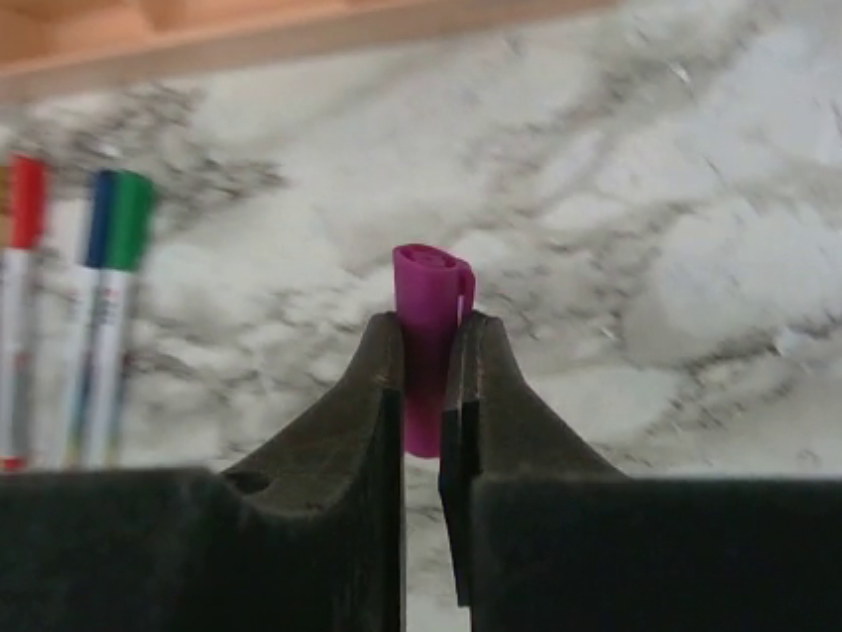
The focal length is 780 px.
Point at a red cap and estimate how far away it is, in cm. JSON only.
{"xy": [28, 175], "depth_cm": 34.0}
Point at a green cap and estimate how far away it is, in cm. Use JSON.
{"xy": [135, 191], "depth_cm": 31.8}
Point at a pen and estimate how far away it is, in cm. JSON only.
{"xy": [78, 393], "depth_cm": 33.2}
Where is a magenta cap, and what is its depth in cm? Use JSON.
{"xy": [434, 280], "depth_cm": 13.8}
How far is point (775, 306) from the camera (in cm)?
24.3
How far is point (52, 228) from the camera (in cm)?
34.6
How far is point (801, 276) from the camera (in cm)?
24.0
